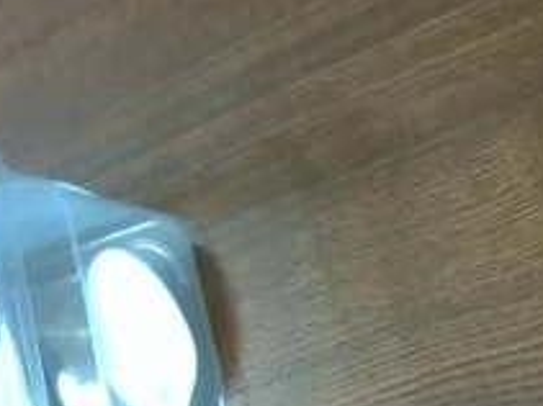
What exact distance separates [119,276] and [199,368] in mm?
43

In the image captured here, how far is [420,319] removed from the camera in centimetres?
27.2

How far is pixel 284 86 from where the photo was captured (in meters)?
0.310

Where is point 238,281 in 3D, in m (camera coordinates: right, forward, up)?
(-0.011, 0.310, -0.028)

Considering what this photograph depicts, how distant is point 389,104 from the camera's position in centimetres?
28.8

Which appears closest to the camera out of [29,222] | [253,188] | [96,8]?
[29,222]

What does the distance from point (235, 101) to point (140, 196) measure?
0.053m

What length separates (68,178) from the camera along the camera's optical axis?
356 mm

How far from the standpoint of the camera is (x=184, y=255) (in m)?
0.319

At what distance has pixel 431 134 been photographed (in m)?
0.278

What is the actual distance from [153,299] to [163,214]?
3.4 centimetres

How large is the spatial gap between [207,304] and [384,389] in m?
0.076

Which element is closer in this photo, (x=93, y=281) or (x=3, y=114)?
(x=93, y=281)

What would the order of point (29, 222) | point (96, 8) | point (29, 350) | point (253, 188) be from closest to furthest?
point (29, 350)
point (29, 222)
point (253, 188)
point (96, 8)

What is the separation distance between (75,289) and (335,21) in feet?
0.460

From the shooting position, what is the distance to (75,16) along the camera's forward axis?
36.4 cm

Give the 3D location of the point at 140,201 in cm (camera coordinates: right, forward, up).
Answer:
(-4.8, 33.7, 0.0)

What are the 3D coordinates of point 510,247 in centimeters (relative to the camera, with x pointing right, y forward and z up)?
(7.7, 25.9, -1.5)

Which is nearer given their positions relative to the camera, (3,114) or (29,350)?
(29,350)

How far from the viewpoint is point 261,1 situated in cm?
32.0

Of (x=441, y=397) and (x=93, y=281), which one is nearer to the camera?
(x=441, y=397)

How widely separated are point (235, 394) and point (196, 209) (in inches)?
2.73

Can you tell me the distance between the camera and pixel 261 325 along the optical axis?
303mm
